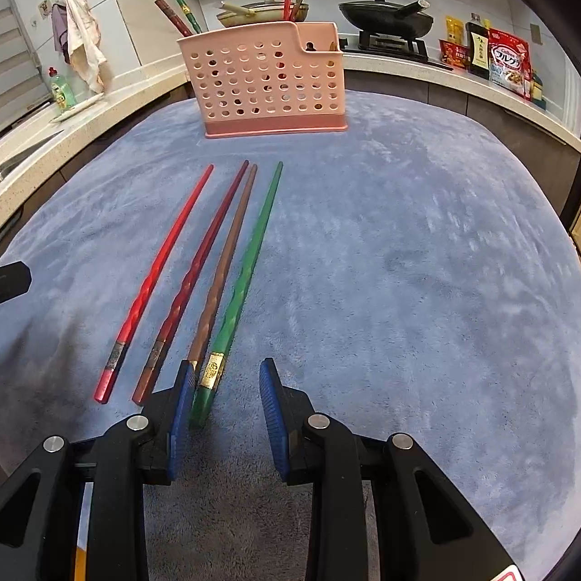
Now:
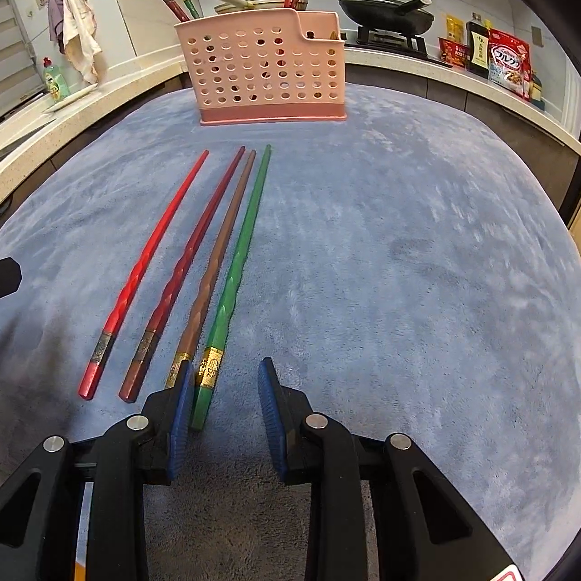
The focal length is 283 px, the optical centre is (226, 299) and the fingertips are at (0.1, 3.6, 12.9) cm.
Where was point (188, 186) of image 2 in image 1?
[195, 200]
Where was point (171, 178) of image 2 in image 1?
[178, 193]
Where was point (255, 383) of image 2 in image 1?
[256, 387]
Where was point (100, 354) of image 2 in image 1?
[114, 362]
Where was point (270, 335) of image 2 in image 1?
[270, 344]
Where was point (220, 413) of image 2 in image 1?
[224, 415]
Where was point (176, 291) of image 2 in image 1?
[184, 303]
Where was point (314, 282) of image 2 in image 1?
[312, 294]
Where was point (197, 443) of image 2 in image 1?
[201, 442]
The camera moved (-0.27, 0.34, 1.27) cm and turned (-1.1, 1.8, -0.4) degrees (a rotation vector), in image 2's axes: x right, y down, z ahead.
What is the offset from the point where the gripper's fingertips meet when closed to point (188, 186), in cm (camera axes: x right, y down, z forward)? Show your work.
Same point in image 1: (195, 200)
Lens distortion: small
Corrected for the turn = (195, 200) rotated by (1.1, -1.8, 0.4) degrees = (186, 193)
Disparity in y = 193 - 186 = 7 px, too small to triangulate
Depth by eye: about 22.0 cm
Right of the camera: about -3.1 cm
Down from the camera: about -9.4 cm
From the fingertips = (right, down, depth) - fingertips = (-3.1, -9.4, 22.0) - (0.1, 3.6, 12.9) = (-3.2, -13.0, 9.1) cm
Between the fingers? no
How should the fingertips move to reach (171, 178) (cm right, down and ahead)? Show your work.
Same point in image 1: (178, 193)
Lens distortion: small
Corrected for the turn = (178, 193) rotated by (1.1, -1.8, 0.4) degrees = (169, 186)
Disparity in y = 186 - 178 = 8 px, too small to triangulate
Depth by eye: about 23.4 cm
Right of the camera: about -5.0 cm
Down from the camera: about -10.8 cm
From the fingertips = (right, down, depth) - fingertips = (-5.0, -10.8, 23.4) - (0.1, 3.6, 12.9) = (-5.1, -14.4, 10.5) cm
Between the fingers? no
